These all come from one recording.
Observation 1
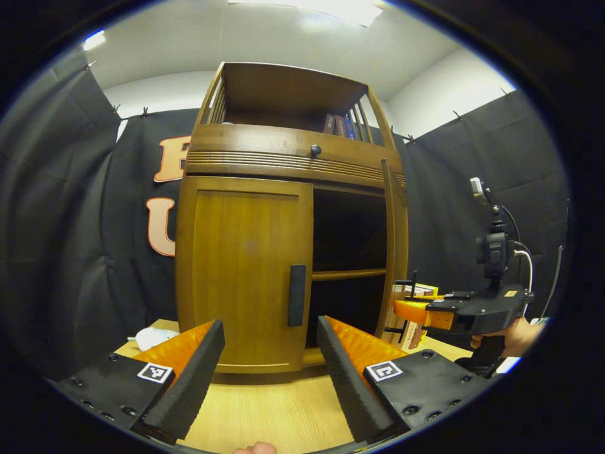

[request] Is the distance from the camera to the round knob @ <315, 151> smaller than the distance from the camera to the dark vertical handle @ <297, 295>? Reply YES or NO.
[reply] NO
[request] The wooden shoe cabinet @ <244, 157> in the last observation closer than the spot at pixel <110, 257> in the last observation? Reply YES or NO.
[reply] YES
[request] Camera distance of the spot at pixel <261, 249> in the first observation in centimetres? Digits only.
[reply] 37
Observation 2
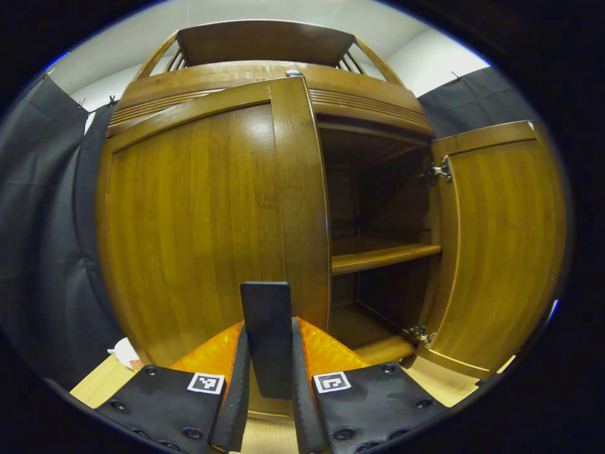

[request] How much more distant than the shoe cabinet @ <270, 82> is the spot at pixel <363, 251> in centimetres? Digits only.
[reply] 25
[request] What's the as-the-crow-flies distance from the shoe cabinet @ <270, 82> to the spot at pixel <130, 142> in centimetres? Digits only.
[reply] 15
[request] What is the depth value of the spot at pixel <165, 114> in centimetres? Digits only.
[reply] 14
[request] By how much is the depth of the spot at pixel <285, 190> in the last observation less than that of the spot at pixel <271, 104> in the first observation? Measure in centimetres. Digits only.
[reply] 64
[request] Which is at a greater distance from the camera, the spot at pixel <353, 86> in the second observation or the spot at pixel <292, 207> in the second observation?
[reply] spot at pixel <353, 86> in the second observation
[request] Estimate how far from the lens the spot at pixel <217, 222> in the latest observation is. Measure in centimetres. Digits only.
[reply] 14
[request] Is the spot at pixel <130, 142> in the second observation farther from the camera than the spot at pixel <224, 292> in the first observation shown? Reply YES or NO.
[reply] NO
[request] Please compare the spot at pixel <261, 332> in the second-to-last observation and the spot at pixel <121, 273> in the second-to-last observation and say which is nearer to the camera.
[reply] spot at pixel <261, 332> in the second-to-last observation
